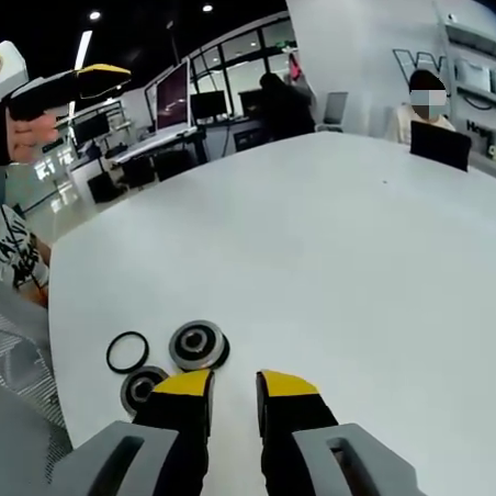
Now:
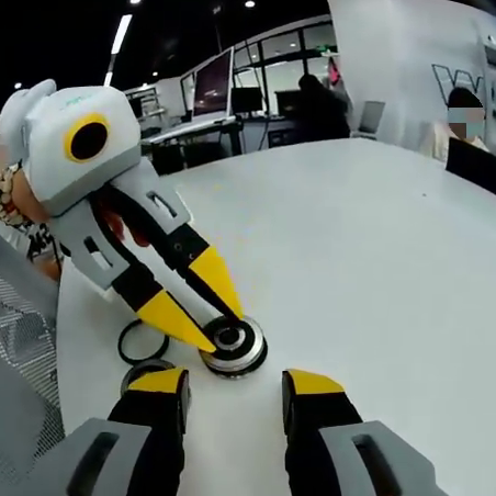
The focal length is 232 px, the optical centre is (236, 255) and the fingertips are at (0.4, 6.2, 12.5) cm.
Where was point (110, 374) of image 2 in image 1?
[107, 385]
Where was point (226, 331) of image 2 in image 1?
[192, 335]
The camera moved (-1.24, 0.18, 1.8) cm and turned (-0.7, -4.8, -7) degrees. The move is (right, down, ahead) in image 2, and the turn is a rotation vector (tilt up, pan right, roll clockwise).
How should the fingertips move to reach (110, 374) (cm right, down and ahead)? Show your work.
Match in image 1: (107, 385)
Lens distortion: too large to triangulate
Depth by eye ≈ 13.7 cm
Right of the camera ≈ -9.3 cm
Down from the camera ≈ 8.8 cm
Offset = (right, down, depth) - fingertips = (-9.3, 8.8, 13.7) - (0.4, 6.2, 12.5) = (-9.7, 2.6, 1.2) cm
Would the fingertips close on that exact spot? no
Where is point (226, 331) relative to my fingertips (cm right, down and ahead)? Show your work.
Match in image 1: (192, 335)
Lens distortion: too large to triangulate
Depth by eye ≈ 14.1 cm
Right of the camera ≈ -0.6 cm
Down from the camera ≈ 4.8 cm
Offset = (right, down, depth) - fingertips = (-0.6, 4.8, 14.1) - (0.4, 6.2, 12.5) = (-1.0, -1.4, 1.6) cm
Would the fingertips close on that exact spot? no
